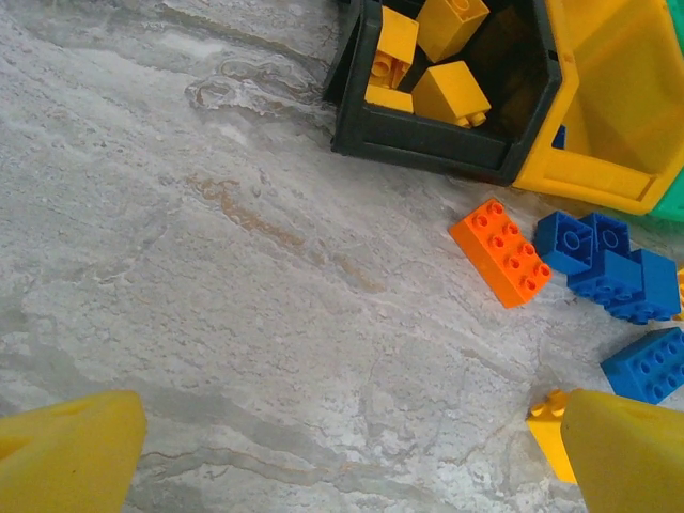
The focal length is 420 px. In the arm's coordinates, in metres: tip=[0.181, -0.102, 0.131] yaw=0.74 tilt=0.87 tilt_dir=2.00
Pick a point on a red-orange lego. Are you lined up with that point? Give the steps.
Red-orange lego: pixel (500, 252)
Spot straight below the gripper: (267, 416)
Error right in the picture ≈ 0.133 m
Error up in the picture ≈ 0.094 m
Picture right, in the arm's axes = (cos(yaw), sin(yaw)) = (cos(0.74), sin(0.74)) = (0.738, 0.674)
Picture up, in the arm's axes = (-sin(yaw), cos(yaw)) = (-0.674, 0.738)
Move = error right × picture right + error up × picture up = 0.133 × (0.738, 0.674) + 0.094 × (-0.674, 0.738) = (0.035, 0.159) m
Goal = tip + move = (0.181, -0.102) + (0.035, 0.159) = (0.216, 0.057) m
Length of the move = √(0.035² + 0.159²) = 0.163 m
Lined up (within 0.02 m)? 0.163 ≥ 0.02, so no
